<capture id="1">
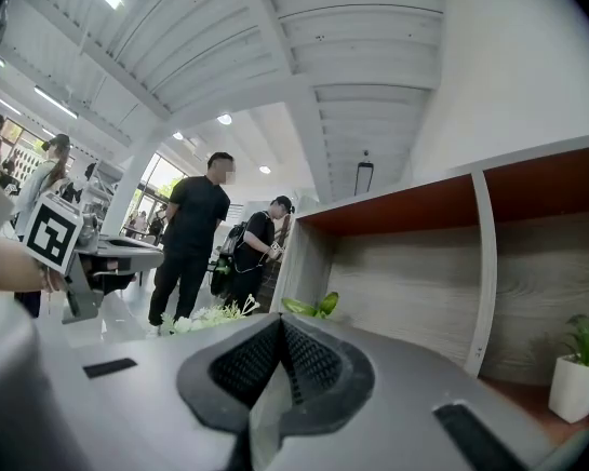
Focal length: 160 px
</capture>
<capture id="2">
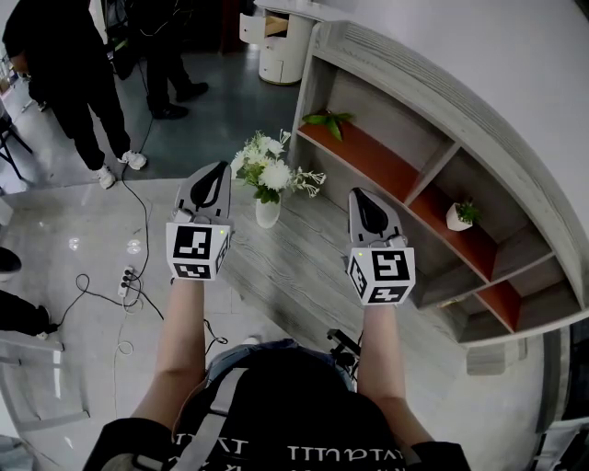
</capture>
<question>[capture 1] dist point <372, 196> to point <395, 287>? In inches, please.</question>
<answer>6.9 inches</answer>
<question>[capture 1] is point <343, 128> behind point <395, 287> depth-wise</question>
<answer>yes</answer>
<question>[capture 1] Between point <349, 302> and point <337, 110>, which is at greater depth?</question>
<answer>point <337, 110></answer>
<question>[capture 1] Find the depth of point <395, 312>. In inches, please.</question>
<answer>9.5 inches</answer>
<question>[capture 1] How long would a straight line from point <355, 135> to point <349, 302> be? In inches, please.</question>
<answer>80.8 inches</answer>
